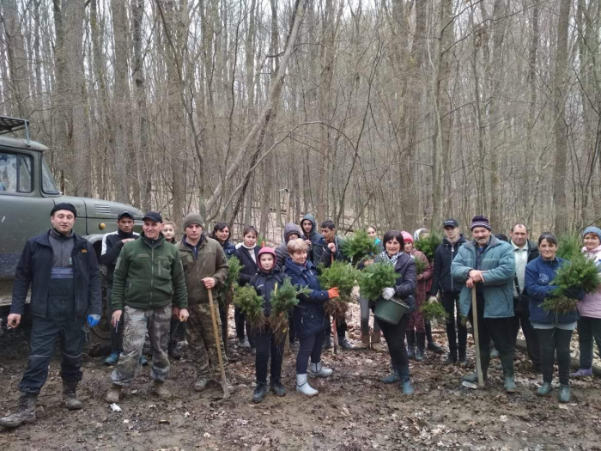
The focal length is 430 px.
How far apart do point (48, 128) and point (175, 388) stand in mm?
12346

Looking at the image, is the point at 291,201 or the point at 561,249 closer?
the point at 561,249

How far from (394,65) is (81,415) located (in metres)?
9.29

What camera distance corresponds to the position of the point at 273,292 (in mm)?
4379

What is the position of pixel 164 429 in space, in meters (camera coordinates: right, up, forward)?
(-1.21, -1.82, 3.83)

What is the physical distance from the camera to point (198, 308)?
4.77 meters

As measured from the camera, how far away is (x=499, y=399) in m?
4.51

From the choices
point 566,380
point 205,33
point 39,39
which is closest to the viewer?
point 566,380

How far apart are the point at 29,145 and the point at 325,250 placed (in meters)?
3.99

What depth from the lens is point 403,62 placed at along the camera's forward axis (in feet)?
32.4

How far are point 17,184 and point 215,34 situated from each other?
3.57 meters

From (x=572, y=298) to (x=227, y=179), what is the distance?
515 cm

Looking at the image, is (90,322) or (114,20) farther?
(114,20)

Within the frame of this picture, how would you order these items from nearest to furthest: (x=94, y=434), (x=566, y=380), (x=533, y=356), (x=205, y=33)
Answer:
1. (x=94, y=434)
2. (x=566, y=380)
3. (x=533, y=356)
4. (x=205, y=33)

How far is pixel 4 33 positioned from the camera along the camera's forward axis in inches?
456

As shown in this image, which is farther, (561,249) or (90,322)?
(561,249)

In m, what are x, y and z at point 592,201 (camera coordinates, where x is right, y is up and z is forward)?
(7.29, 0.60, 10.72)

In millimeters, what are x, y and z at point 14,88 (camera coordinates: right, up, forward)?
(-7284, 3473, 10938)

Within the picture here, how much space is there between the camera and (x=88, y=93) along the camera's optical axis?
1241 centimetres

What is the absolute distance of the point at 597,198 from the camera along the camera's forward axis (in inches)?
439

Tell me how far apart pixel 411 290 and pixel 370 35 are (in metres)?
8.23

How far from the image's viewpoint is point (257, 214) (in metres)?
21.7

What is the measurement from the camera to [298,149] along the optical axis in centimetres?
1557
